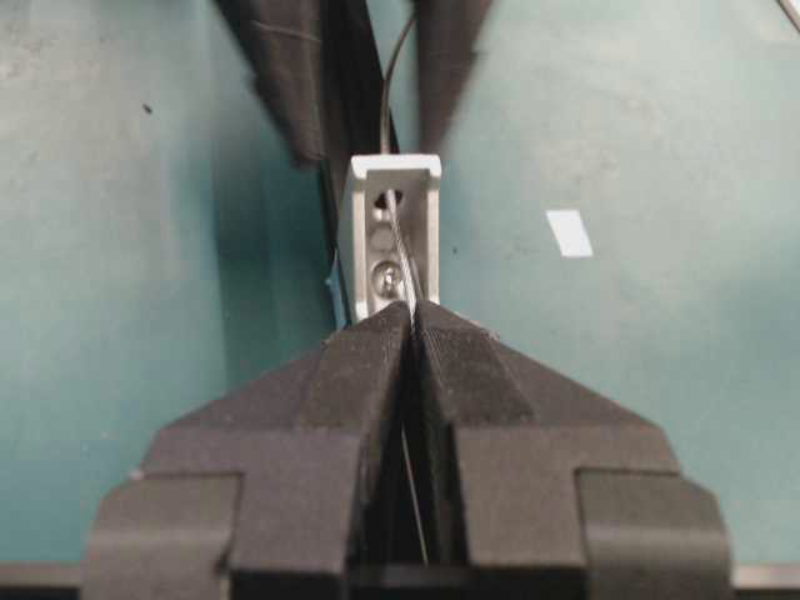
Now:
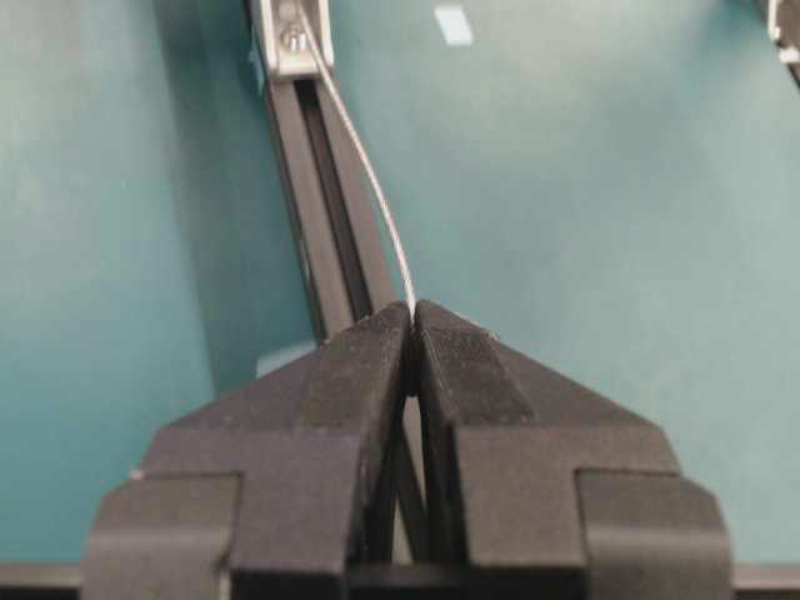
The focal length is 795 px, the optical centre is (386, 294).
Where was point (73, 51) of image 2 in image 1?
[110, 247]
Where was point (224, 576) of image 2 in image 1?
on the gripper
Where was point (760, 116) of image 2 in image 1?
out of view
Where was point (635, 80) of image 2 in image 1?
[793, 314]
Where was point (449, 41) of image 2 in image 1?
[566, 253]
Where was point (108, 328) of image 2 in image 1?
out of view
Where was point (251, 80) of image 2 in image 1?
[324, 296]
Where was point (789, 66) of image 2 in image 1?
out of view
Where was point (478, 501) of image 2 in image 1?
on the gripper
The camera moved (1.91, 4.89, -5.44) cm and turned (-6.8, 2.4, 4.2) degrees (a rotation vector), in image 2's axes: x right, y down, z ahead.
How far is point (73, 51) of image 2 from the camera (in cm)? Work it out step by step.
Match in image 1: (110, 247)
Lens distortion: small
Corrected for the turn = (110, 247) rotated by (6.8, -2.4, -4.2) degrees = (62, 172)
Shift in y = 172 - 51 = 121 px
Pixels from centre = 172 - 294 = -122 px
Depth = (focal length * move down - pixels from centre * move ahead) / shift = (795 * 4.89 - (-122) * (-5.44)) / 121 = (3887.55 - 663.68) / 121 = 3223.87 / 121 = 26.6 cm
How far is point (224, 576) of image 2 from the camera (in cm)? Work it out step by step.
Match in image 1: it moves with the camera, so can't triangulate
Depth ~ 5.6 cm
